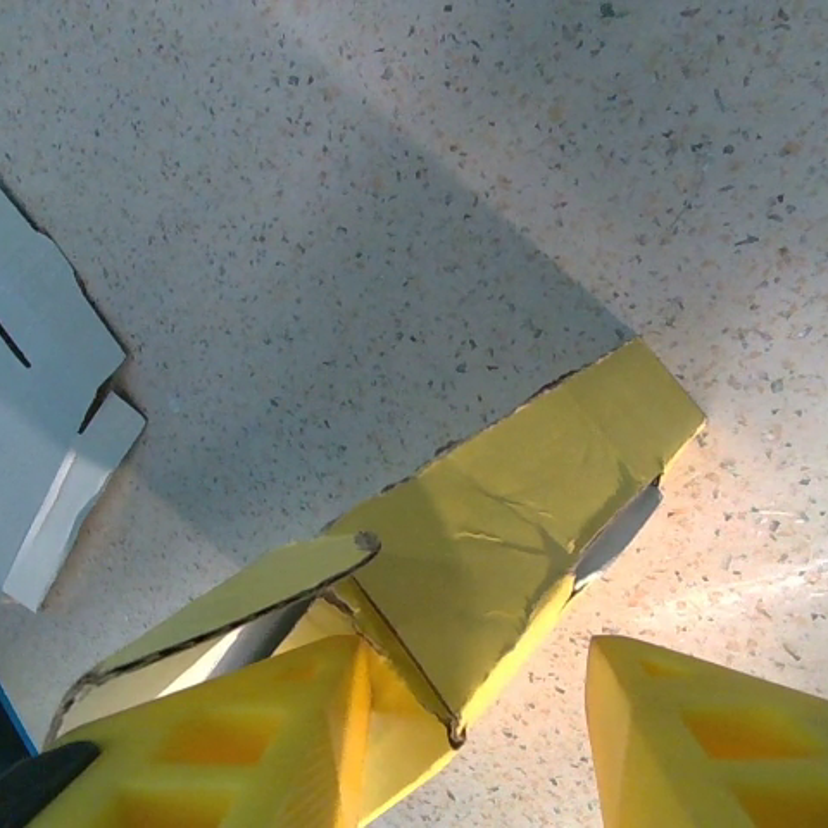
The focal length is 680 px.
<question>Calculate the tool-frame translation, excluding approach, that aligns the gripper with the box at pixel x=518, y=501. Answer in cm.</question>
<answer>right 0.7 cm, then up 0.7 cm</answer>
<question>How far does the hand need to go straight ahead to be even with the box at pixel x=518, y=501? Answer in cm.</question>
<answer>3.2 cm</answer>
